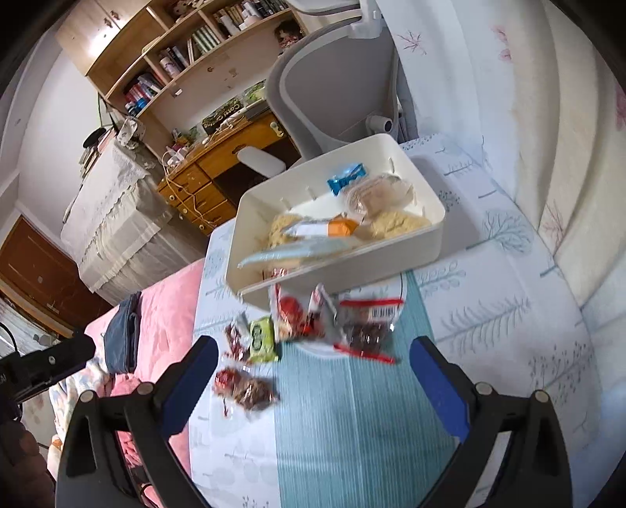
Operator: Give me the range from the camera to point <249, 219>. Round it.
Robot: 0.45 m
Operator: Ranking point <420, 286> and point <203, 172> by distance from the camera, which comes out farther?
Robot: point <203, 172>
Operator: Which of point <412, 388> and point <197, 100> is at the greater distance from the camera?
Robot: point <197, 100>
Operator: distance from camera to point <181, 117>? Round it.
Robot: 1.23 m
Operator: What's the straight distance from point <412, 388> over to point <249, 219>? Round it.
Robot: 0.40 m
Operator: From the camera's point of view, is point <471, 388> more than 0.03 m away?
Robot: yep
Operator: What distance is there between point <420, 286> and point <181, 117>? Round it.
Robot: 1.77 m
